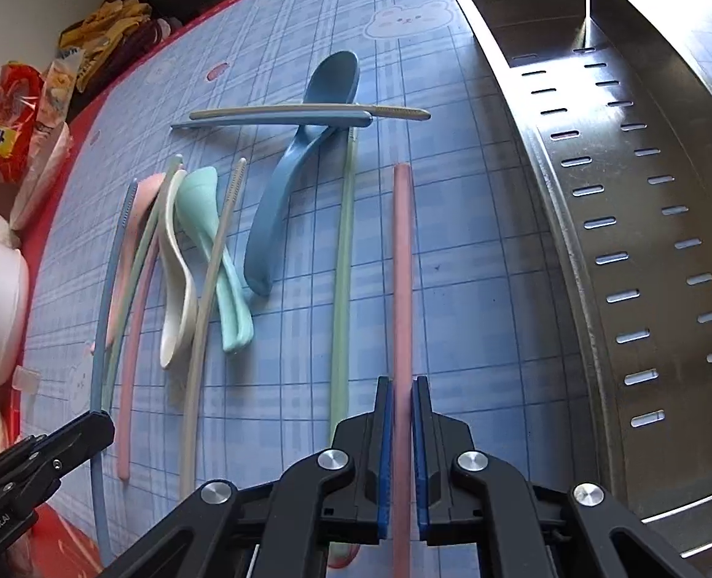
The surface at x=300, y=416 — depth?
1) 10.9 cm
2) 15.7 cm
3) 22.8 cm
4) 33.0 cm
2
depth check: the surface at x=312, y=249 vs the surface at x=109, y=206, which is farther
1) the surface at x=312, y=249
2) the surface at x=109, y=206
2
I want to know how far the surface at x=284, y=148 is from the camera.
1) 21.7 cm
2) 30.6 cm
1
Could you tell me how far apart the surface at x=281, y=495 and the surface at x=588, y=174 really are?
1) 30.8 cm
2) 16.3 cm
3) 8.6 cm
2
Identify whichever of the surface at x=362, y=530 and the surface at x=588, y=174 lies farther from the camera.
1) the surface at x=588, y=174
2) the surface at x=362, y=530
1
What's the as-the-crow-flies distance from the surface at x=284, y=148 to the surface at x=109, y=206?
1) 47.9 cm
2) 104.5 cm
3) 10.1 cm
4) 22.0 cm
4
how far away is the surface at x=281, y=495 from the camera in this shot
1) 19.9 cm
2) 6.9 cm
3) 11.7 cm
2
How far apart, point to point, are the surface at x=362, y=530 and the surface at x=312, y=249?
1) 19.8 cm
2) 13.7 cm
2
